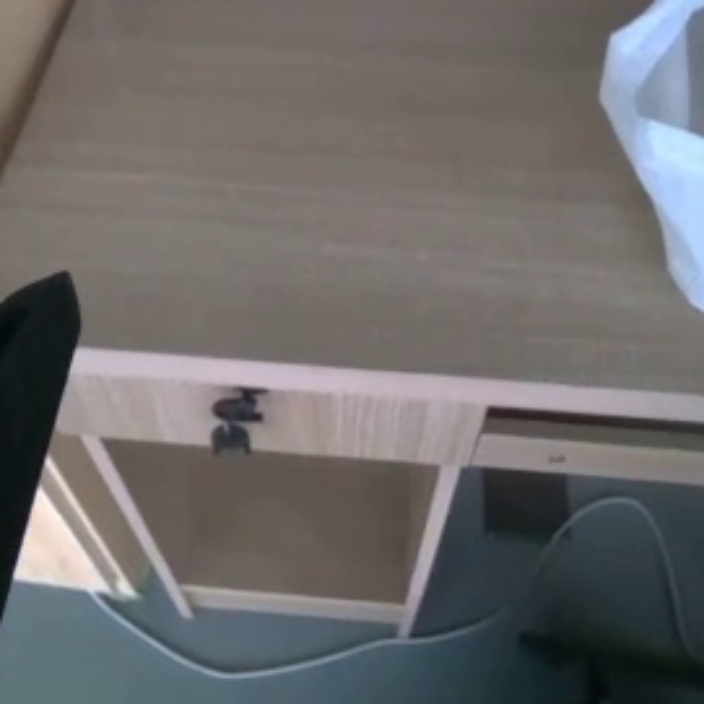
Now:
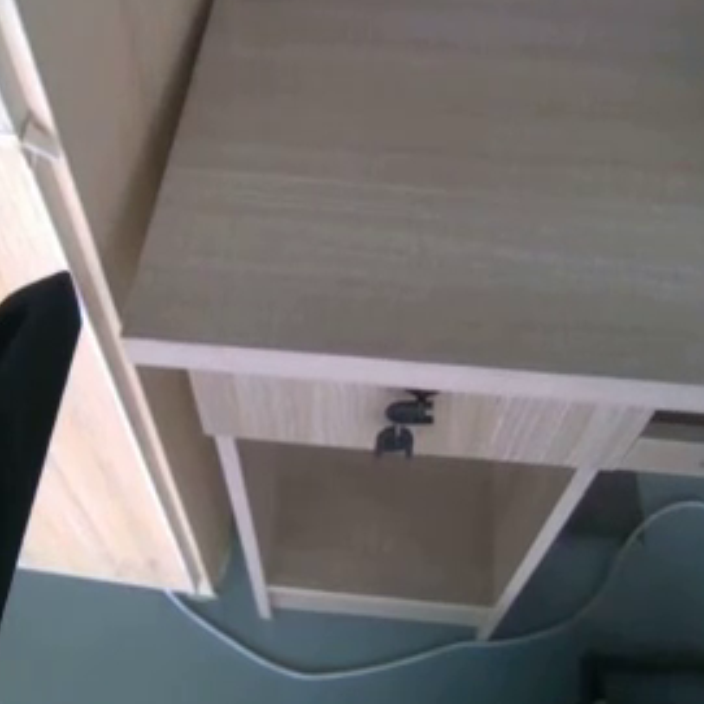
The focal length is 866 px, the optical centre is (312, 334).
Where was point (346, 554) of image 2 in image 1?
[261, 553]
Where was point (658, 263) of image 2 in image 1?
[485, 257]
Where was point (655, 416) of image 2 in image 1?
[489, 413]
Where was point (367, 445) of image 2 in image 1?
[209, 443]
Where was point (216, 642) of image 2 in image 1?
[139, 642]
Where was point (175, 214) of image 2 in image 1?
[8, 214]
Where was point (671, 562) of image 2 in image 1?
[595, 558]
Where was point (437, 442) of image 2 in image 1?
[285, 440]
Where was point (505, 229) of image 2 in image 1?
[335, 225]
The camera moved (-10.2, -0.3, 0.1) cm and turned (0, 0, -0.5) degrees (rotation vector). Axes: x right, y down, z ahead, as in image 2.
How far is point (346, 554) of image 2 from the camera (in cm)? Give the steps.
In image 1: (261, 553)
Lens distortion: small
Without the rotation = (261, 553) rotated by (0, 0, 0.5) degrees = (259, 553)
Disparity in x = 259 - 346 = -87 px
Pixels from centre = 259 - 312 = -53 px
Depth = (focal length * move right - pixels from centre * move ahead) / disparity = (866 * (-10.2) - (-53) * 0.1) / (-87) = (-8833.2 - (-5.3)) / (-87) = -8827.9 / (-87) = 101.5 cm
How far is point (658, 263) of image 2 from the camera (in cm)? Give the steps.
In image 1: (485, 257)
Lens distortion: small
Without the rotation = (485, 257) rotated by (0, 0, 0.5) degrees = (486, 259)
Disparity in x = 486 - 658 = -172 px
Pixels from centre = 486 - 312 = 174 px
Depth = (focal length * move right - pixels from centre * move ahead) / disparity = (866 * (-10.2) - 174 * 0.1) / (-172) = (-8833.2 - 17.4) / (-172) = -8850.6 / (-172) = 51.5 cm
